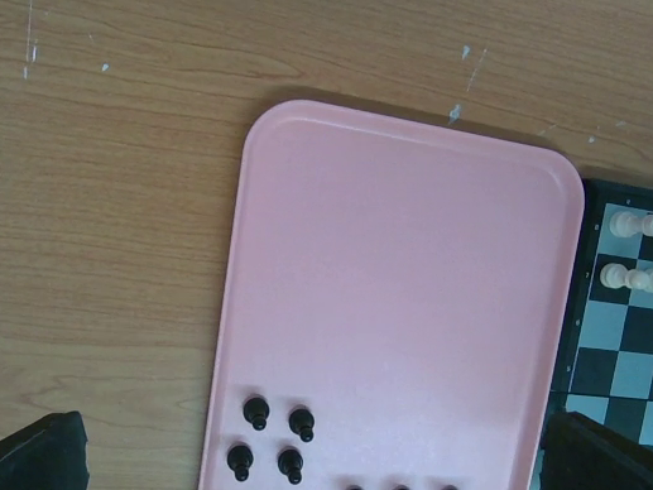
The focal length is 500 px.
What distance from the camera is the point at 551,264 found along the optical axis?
1.090ft

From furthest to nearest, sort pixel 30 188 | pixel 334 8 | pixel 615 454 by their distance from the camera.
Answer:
pixel 334 8
pixel 30 188
pixel 615 454

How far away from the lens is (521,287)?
12.98 inches

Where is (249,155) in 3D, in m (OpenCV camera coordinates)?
(-0.044, -0.050, 0.282)

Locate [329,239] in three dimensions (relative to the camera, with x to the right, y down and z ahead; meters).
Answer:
(0.001, -0.003, 0.299)

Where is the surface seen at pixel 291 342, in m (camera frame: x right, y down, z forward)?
(-0.022, 0.060, 0.298)

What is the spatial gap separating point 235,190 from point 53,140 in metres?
0.101

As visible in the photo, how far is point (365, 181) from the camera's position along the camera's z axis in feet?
0.991

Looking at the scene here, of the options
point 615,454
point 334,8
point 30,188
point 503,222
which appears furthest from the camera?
point 503,222

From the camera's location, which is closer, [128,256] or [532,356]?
[128,256]

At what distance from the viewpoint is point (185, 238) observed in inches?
11.11

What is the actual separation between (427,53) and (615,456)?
0.909 ft

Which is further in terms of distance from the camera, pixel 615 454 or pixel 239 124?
pixel 239 124

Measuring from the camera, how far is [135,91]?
271 mm

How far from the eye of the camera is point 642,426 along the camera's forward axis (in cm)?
34.4

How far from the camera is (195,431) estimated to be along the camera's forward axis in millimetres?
291

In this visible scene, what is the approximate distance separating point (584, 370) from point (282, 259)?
216 millimetres

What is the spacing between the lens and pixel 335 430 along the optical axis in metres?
0.308

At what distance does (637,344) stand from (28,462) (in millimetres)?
372

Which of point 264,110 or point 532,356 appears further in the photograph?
point 532,356

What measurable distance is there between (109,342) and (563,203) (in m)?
0.298

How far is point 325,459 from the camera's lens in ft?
1.009

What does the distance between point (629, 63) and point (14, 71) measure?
37.8 cm
